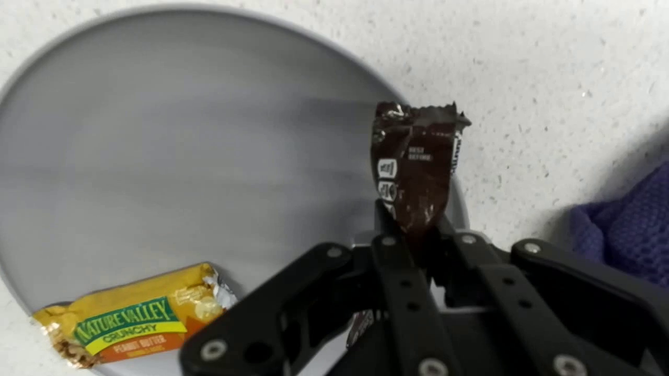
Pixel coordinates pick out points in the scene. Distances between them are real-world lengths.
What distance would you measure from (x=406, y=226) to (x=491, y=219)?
0.305ft

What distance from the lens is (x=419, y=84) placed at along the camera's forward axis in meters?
0.181

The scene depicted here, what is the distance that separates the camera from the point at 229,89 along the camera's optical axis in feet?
0.596

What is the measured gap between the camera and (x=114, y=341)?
0.219 meters

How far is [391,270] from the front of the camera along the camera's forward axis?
0.103 metres

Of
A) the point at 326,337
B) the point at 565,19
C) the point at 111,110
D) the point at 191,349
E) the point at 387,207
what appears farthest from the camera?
the point at 111,110

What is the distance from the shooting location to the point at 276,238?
0.713ft

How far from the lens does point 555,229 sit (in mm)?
211

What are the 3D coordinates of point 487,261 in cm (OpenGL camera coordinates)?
(4.4, -2.3, -11.2)

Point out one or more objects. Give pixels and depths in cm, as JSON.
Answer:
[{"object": "yellow Nature Valley bar", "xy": [135, 318], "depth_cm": 21.2}, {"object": "glossy dark-brown snack bar", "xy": [418, 162], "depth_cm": 13.0}]

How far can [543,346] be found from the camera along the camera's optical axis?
0.074 meters

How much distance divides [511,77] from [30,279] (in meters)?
0.290

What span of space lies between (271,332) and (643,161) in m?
0.204

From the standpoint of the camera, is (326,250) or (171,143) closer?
(326,250)

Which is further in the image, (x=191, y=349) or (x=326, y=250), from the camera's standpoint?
(x=326, y=250)

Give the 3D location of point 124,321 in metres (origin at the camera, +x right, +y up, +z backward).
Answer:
(-0.119, -0.077, -0.213)

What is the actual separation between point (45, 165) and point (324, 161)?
5.76 inches

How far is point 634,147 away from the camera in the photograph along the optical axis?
0.189 metres
